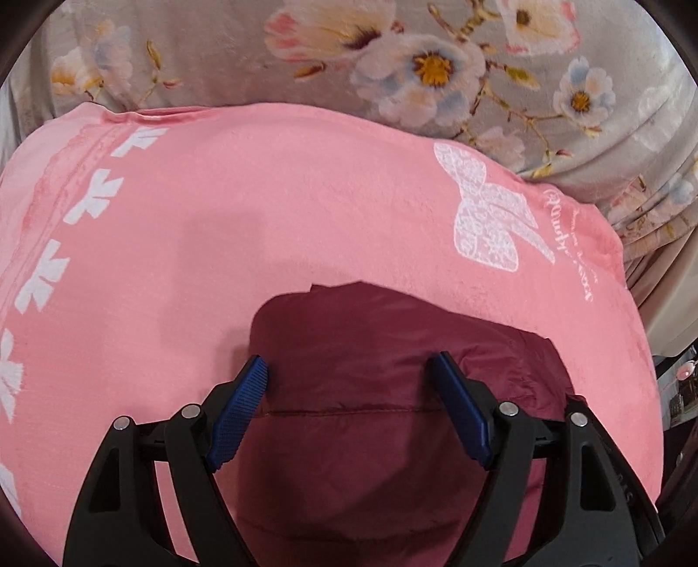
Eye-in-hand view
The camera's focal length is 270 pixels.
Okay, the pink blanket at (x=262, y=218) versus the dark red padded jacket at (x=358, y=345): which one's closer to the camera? the dark red padded jacket
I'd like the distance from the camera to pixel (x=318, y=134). 35.7 cm
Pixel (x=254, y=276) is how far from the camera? 24.7 cm
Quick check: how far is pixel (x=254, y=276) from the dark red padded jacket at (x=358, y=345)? 16.5 cm
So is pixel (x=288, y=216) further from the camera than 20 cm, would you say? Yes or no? yes
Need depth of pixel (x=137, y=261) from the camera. 22.7 cm
